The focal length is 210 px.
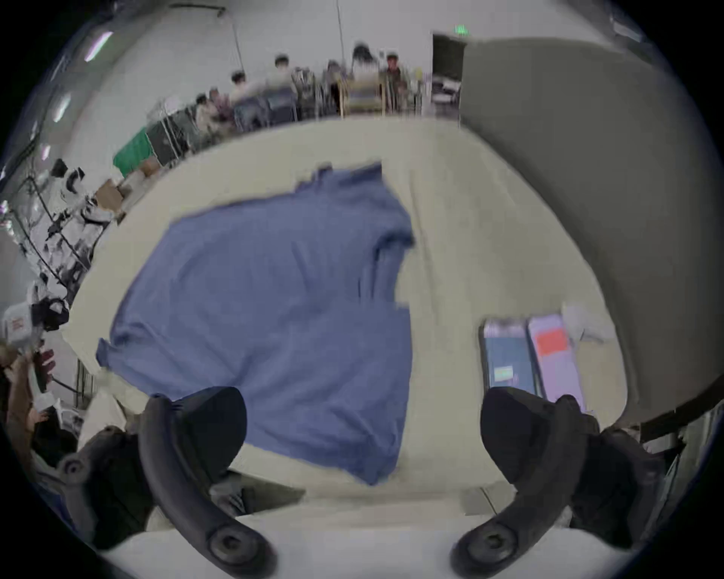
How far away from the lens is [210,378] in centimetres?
24.4

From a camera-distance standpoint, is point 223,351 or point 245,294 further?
point 245,294

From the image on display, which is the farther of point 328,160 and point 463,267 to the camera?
point 328,160

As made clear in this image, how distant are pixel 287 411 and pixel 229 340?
0.461 ft

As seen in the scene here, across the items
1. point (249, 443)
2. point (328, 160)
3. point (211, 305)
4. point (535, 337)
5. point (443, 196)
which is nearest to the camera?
point (249, 443)

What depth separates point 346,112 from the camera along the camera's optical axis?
6.758ft

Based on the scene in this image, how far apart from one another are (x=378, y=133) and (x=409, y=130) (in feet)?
0.594

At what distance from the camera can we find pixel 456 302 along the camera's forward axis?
30.6cm

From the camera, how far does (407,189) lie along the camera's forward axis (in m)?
0.493

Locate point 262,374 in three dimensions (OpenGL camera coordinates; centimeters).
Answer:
(-13.3, -11.2, -25.2)

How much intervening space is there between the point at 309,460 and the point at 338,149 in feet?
2.938

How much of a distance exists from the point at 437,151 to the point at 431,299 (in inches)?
26.38

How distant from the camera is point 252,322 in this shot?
297 mm

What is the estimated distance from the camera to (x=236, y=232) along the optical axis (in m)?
0.431

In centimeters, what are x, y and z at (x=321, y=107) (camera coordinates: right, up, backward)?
(-73.4, 329.1, -291.2)

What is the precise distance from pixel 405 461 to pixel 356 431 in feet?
0.232

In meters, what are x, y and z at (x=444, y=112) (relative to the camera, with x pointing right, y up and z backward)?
(1.616, 3.496, -3.083)

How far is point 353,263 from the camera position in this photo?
0.353 metres

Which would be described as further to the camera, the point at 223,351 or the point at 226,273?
the point at 226,273

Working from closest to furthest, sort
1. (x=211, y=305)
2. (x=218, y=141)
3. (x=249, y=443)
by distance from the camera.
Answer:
(x=249, y=443)
(x=211, y=305)
(x=218, y=141)

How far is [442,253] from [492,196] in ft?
1.015

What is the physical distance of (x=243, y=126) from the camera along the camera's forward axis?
8.348 feet

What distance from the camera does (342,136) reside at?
2.698 feet
